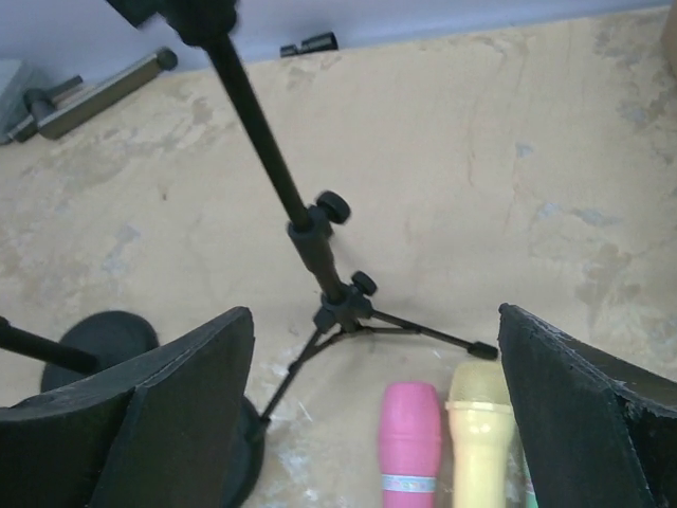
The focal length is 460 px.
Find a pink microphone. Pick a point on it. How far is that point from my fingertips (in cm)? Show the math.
Where the fingertips would meet: pixel (371, 341), depth: about 14.8 cm
Pink microphone: pixel (410, 407), depth: about 31.2 cm
Ahead = object depth - fingertip depth = 31.2 - 14.8 = 16.4 cm
Right of the fingertips: about 2.4 cm
Down from the fingertips: about 7.4 cm
Distance = sqrt(ahead^2 + right^2 + down^2) = sqrt(16.4^2 + 2.4^2 + 7.4^2) = 18.2 cm
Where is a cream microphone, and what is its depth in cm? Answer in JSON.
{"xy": [479, 407], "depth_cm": 29.8}
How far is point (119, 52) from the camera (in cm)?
61.4
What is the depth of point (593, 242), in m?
0.381
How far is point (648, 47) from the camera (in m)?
0.464
